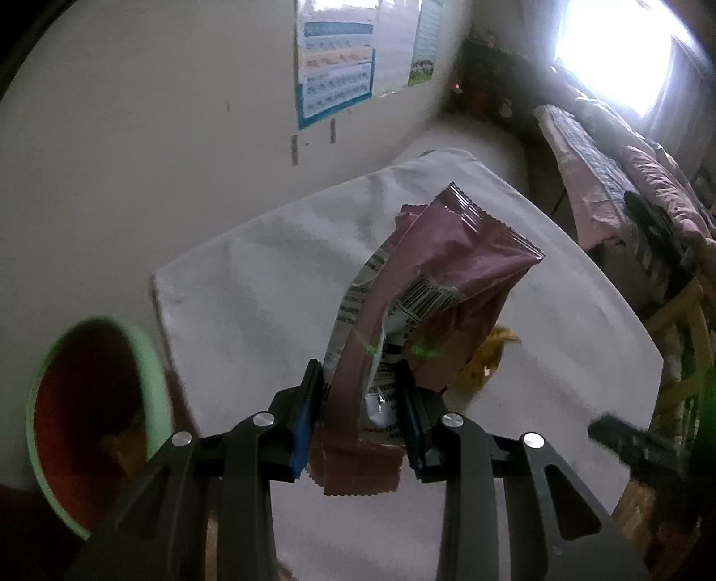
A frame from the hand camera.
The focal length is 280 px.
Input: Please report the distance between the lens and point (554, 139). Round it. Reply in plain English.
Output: Estimated at 32 inches.
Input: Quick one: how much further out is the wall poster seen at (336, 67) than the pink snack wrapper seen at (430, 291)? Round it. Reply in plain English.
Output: by 17 inches
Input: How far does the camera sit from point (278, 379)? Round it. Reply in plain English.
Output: That's 8 inches.
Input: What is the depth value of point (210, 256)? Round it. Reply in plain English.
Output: About 11 inches.
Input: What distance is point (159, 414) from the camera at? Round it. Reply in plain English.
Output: Looks like 6 inches.
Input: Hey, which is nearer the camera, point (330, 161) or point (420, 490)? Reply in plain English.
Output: Looks like point (420, 490).
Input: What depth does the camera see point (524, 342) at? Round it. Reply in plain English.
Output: The depth is 9 inches.
